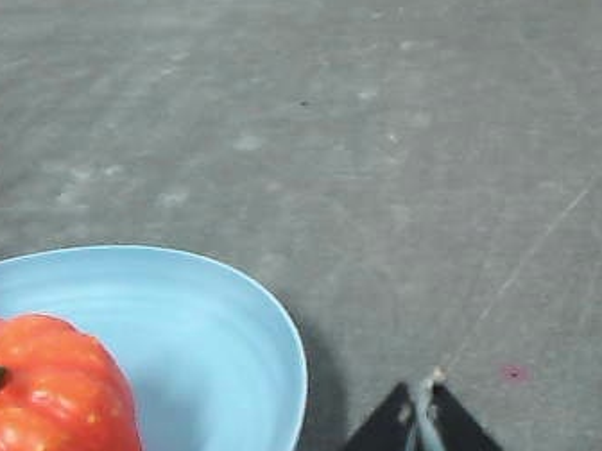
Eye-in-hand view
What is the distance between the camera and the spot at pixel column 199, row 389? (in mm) About 308 millimetres.
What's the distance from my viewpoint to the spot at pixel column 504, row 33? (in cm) Looks like 56.8 centimetres.
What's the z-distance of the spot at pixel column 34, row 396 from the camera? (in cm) Depth: 23.8 centimetres.
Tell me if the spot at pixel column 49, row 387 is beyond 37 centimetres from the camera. no
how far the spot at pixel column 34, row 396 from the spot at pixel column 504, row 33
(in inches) Roughly 17.2 inches.
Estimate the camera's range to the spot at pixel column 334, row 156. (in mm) I'd estimate 451 millimetres.
